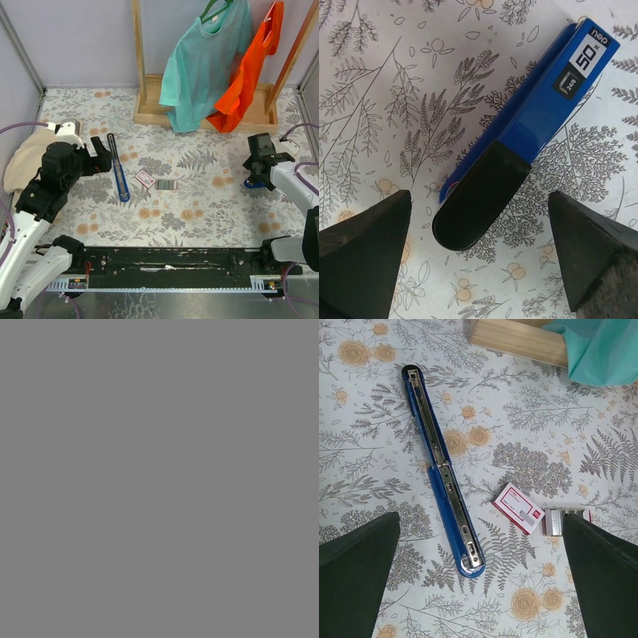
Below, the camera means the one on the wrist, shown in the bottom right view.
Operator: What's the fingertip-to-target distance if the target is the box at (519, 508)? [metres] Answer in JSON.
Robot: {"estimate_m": 0.249}
